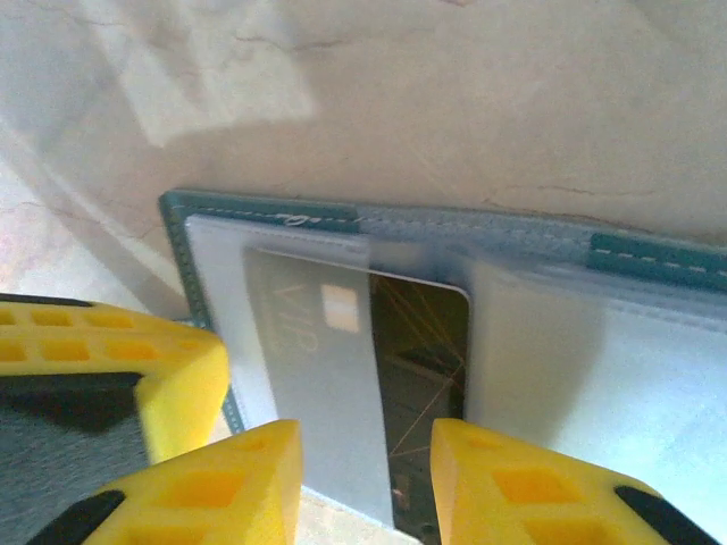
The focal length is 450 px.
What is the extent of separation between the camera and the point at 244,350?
0.395ft

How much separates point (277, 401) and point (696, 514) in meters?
0.096

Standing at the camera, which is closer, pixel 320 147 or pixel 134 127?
pixel 320 147

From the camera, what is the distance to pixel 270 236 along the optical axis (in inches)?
3.82

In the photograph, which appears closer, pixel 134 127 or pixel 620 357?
pixel 620 357

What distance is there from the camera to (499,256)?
0.255ft

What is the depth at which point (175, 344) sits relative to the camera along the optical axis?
4.18 inches

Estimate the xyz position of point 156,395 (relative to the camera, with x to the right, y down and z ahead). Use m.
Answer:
(-0.040, 0.024, 0.087)

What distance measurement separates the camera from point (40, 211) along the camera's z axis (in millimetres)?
150

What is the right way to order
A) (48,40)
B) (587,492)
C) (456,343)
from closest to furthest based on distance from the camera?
(587,492)
(456,343)
(48,40)

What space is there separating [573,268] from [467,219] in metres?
0.019

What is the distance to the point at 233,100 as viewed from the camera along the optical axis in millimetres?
93

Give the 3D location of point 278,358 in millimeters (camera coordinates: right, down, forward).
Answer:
(-20, 22, 115)

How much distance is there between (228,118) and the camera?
9.6 centimetres

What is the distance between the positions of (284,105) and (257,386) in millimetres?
77

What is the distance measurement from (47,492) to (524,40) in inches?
4.21

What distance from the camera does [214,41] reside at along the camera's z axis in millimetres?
89

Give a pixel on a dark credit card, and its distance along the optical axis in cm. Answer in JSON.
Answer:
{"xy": [420, 375], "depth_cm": 9.4}
